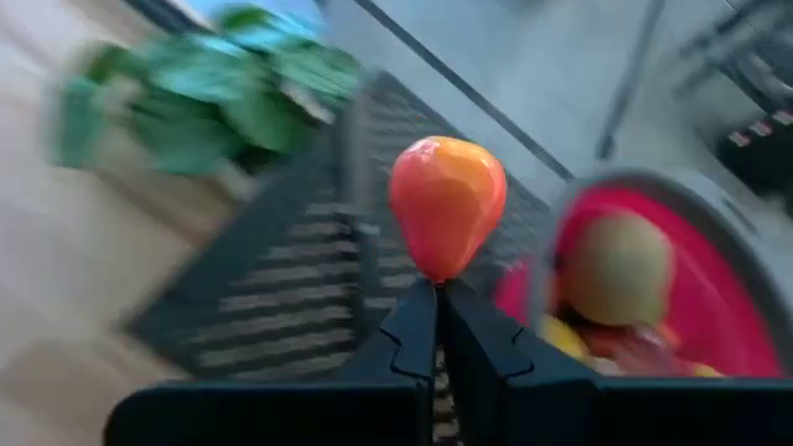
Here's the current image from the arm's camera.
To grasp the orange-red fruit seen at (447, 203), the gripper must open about 1.2 inches.
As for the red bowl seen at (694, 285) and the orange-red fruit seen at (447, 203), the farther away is the red bowl.
